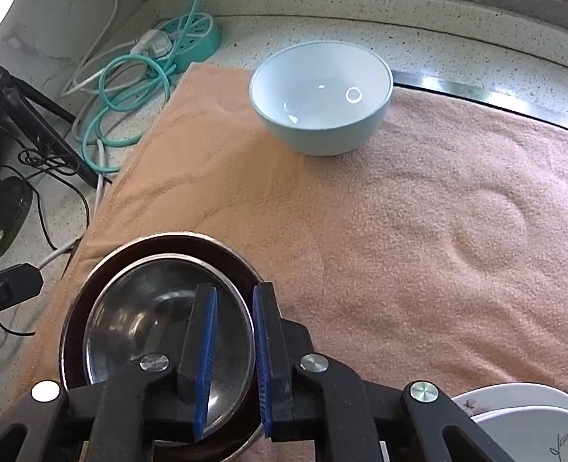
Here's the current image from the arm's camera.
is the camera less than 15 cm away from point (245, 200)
No
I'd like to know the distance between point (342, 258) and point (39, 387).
Around 214 mm, point to point.
